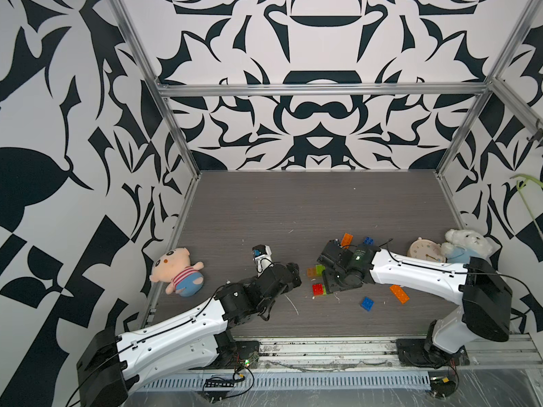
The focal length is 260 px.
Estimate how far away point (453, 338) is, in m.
0.580
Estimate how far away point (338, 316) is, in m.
0.826
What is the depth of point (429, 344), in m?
0.656
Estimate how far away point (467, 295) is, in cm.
43.3
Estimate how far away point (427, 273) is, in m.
0.495
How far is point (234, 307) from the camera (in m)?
0.541
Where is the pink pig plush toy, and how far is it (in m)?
(186, 278), 0.827 m
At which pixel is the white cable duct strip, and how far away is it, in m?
(406, 378), 0.722 m
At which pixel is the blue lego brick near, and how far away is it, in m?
(367, 304), 0.829 m
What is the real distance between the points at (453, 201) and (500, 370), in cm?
66.5
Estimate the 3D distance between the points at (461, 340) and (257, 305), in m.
0.455
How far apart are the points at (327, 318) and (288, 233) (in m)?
0.341
